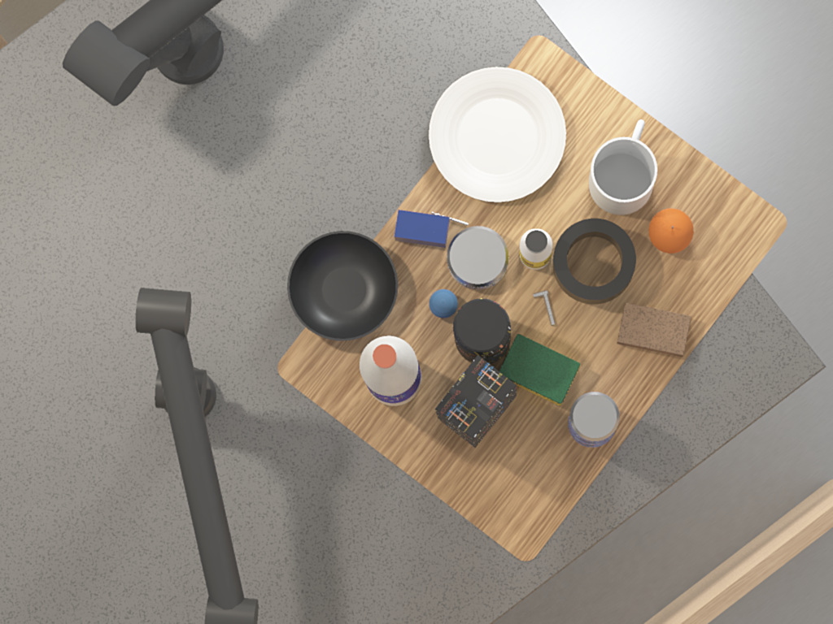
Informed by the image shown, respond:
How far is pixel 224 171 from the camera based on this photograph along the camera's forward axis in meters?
3.85

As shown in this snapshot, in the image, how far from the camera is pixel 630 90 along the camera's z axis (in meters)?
4.68

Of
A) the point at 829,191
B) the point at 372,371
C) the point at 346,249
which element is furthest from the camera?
the point at 829,191

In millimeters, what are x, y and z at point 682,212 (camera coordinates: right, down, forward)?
(365, -136, 3775)

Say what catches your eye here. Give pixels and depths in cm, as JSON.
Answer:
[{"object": "block", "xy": [421, 228], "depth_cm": 378.6}, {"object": "bowl", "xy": [342, 285], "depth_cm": 381.5}]

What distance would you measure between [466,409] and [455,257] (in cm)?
25.6

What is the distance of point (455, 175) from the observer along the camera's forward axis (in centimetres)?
381.7

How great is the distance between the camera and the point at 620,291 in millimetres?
3757

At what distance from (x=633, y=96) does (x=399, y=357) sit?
1250mm

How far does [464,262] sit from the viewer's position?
12.409 feet

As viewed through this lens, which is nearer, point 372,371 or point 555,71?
point 372,371

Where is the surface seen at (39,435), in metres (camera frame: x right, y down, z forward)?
(-0.521, 0.170, 3.810)

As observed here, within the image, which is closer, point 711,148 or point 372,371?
point 372,371

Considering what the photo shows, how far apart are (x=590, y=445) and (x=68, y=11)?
3.129 ft

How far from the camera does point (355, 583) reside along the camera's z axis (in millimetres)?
3771

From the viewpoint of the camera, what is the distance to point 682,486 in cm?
459.6

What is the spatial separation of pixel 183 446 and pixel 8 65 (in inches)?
27.99

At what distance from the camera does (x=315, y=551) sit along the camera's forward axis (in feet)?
12.39
